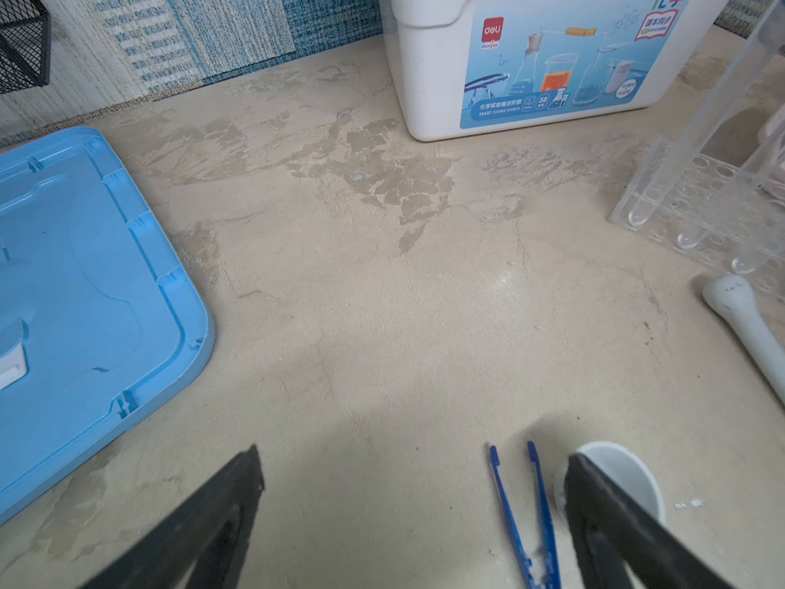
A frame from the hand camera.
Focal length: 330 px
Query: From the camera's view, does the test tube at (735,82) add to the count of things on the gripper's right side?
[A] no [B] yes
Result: [B] yes
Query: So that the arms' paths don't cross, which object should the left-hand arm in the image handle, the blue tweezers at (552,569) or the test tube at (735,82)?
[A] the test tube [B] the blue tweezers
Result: [B] the blue tweezers
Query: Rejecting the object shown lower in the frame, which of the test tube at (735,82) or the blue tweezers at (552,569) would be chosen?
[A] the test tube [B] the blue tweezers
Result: [A] the test tube
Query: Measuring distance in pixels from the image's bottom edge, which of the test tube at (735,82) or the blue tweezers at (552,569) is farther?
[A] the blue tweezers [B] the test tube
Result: [B] the test tube
